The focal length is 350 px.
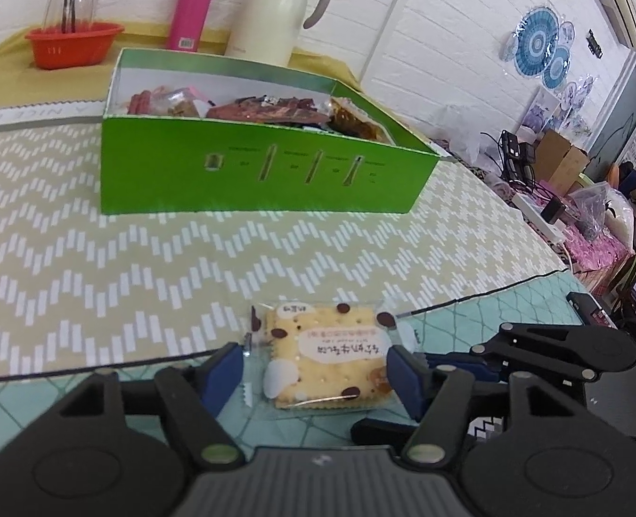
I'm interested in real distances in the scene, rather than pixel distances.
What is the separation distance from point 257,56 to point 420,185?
0.464 m

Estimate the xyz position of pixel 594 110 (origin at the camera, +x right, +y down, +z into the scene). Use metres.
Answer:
(1.625, -0.894, 1.453)

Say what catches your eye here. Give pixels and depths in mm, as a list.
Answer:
- green box [262,174]: 237 mm
- cracker pack [325,354]: 160 mm
- bench [77,255]: 170 mm

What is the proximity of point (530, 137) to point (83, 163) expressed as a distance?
1693 mm

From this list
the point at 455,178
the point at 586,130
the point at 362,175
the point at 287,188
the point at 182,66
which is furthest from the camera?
the point at 586,130

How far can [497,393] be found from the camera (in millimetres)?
84

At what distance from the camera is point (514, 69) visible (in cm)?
102.4

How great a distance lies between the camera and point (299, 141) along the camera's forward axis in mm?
230

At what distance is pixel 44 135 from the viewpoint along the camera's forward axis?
24.2 centimetres

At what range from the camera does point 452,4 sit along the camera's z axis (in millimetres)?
755

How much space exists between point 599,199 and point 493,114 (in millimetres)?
540

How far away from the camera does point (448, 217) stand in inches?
15.05

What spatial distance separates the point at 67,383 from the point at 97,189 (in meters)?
0.151

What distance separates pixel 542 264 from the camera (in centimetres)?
39.6

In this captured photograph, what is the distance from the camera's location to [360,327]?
175mm

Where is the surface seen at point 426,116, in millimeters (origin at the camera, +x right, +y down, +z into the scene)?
(349, -462, 1034)

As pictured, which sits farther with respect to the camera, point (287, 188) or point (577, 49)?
point (577, 49)

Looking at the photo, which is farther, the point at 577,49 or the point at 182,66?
the point at 577,49
